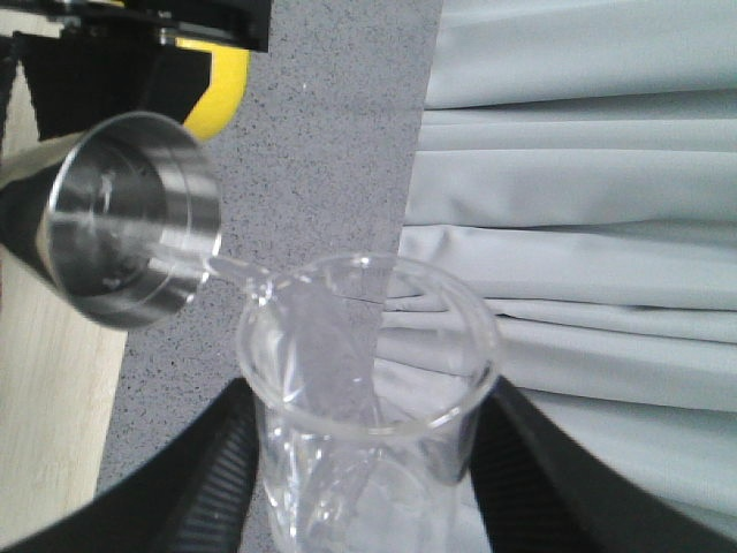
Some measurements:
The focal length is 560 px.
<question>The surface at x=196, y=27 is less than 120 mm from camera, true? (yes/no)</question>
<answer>no</answer>
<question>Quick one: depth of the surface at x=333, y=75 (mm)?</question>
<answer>453</answer>
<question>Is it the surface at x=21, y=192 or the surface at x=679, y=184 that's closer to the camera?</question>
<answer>surface at x=21, y=192</answer>
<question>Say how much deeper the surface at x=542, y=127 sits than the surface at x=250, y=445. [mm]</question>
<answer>423</answer>
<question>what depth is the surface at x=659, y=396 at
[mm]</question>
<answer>458</answer>
